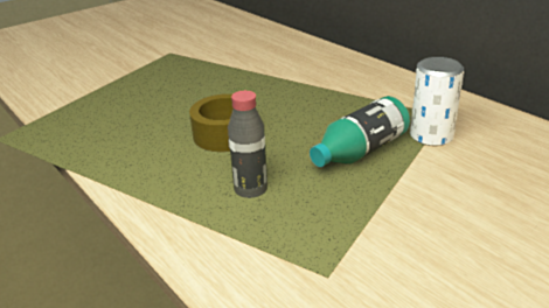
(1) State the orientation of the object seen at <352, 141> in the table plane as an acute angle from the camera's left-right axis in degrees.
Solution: 42 degrees
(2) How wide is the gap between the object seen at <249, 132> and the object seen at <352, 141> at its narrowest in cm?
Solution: 6.6 centimeters
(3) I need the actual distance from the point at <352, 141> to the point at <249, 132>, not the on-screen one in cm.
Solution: 15.8 centimeters
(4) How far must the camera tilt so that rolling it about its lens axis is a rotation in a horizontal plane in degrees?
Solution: 57 degrees
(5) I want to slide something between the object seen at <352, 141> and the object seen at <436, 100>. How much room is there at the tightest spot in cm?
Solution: 0.8 centimeters
